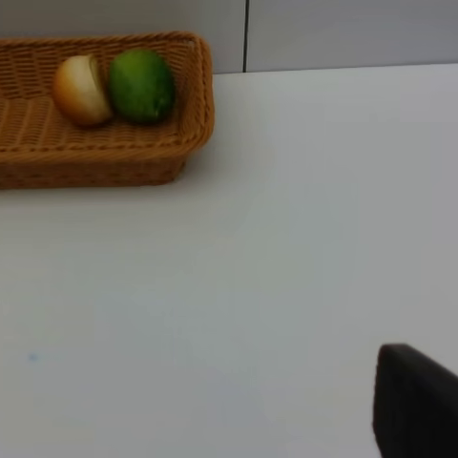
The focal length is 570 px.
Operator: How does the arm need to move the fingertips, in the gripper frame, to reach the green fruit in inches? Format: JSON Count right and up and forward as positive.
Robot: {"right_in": -0.6, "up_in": 0.0, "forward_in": 17.2}
